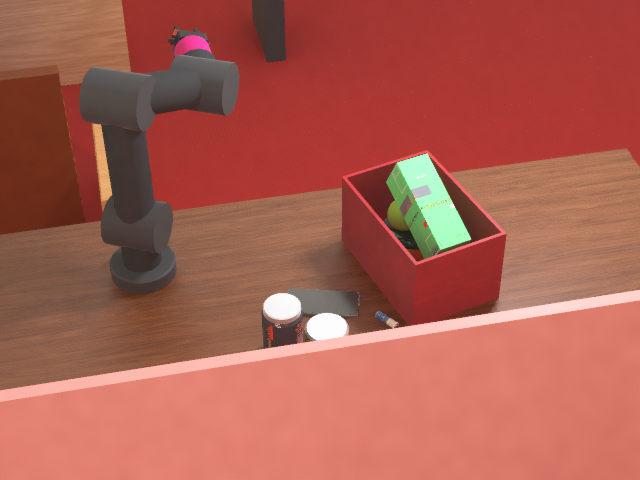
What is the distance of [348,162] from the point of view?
4.01 m

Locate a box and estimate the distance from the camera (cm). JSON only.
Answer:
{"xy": [427, 206], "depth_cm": 229.9}

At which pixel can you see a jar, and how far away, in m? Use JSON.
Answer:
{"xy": [282, 321], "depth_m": 2.205}

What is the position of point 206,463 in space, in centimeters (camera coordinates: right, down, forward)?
(-16.2, 31.9, 171.7)

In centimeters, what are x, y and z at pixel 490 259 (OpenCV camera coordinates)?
(32.9, 3.8, 232.8)

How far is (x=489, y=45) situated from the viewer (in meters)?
4.55

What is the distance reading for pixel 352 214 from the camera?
2450mm

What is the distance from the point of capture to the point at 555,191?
267.0 cm

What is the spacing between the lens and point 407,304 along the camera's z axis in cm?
232.9

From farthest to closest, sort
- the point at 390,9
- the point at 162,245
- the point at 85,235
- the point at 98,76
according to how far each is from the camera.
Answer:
1. the point at 390,9
2. the point at 85,235
3. the point at 162,245
4. the point at 98,76

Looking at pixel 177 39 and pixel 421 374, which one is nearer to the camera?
pixel 421 374

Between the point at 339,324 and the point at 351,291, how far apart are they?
12.6 centimetres

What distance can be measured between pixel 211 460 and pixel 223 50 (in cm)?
301.9

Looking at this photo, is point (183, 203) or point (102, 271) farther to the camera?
point (183, 203)

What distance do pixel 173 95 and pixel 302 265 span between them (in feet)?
1.56

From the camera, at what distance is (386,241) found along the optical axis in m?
2.33

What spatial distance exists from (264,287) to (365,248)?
0.22 metres

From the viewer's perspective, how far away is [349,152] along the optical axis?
405.3 centimetres

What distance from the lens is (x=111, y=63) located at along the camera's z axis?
14.274 ft
